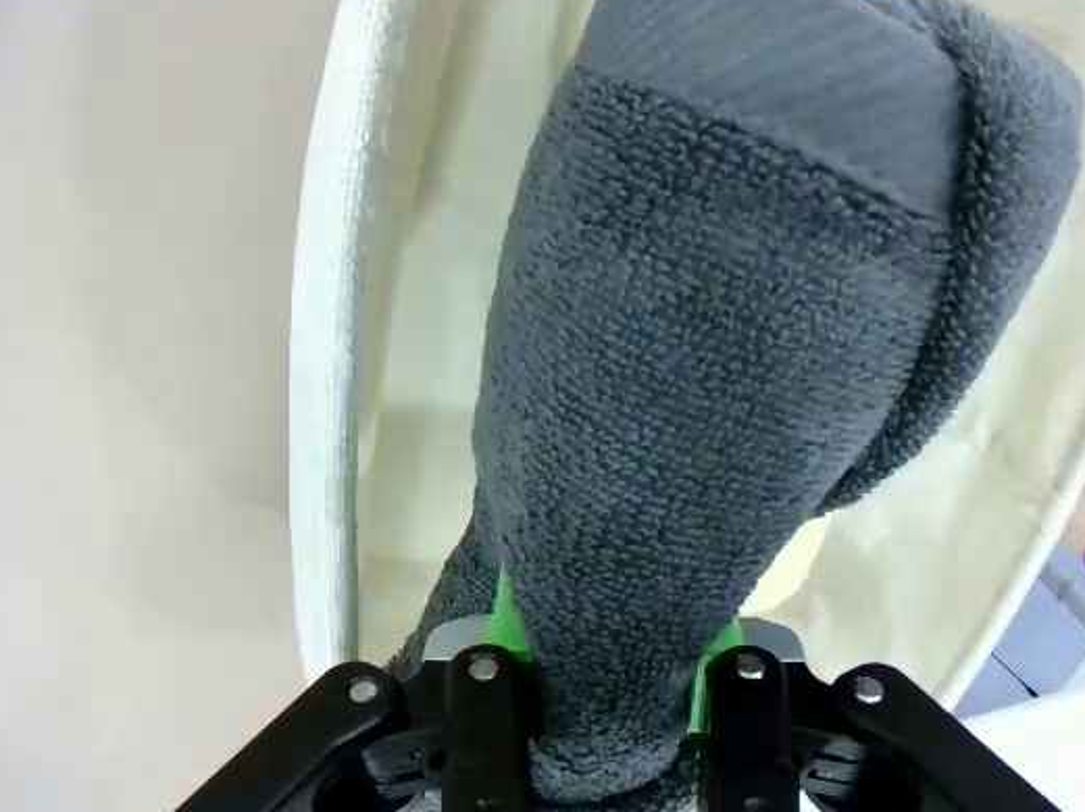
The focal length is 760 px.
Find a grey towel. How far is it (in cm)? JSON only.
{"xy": [802, 169], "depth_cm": 8.4}
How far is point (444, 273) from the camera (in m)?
0.243
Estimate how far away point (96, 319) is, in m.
0.209
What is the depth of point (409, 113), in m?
0.211
